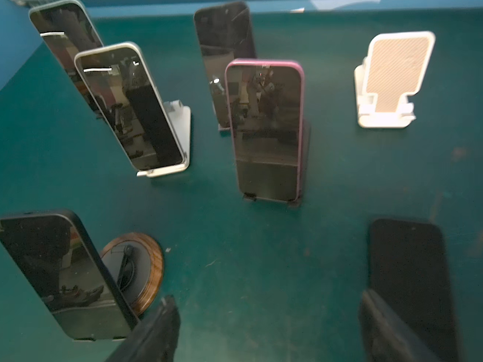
Sweeping a vertical line from the image's left edge toward its right, would it reach the dark phone located at (45, 240) before the purple-edged phone located at (263, 84)?
Options: no | yes
yes
Suppose this photo were printed on window glass so it reads correctly from indoors. Seen from outdoors, is the silver phone located at (113, 71) to the left or right of the purple-edged phone located at (263, 84)?
Options: right | left
right
If the silver phone located at (113, 71) were pushed a little toward the left edge of the frame, would it get farther from the centre?
Options: no | yes
yes
In image coordinates where y increases downward, which object has the bigger y value: the silver phone located at (113, 71) or the dark phone located at (45, 240)?
Options: the silver phone | the dark phone
the dark phone
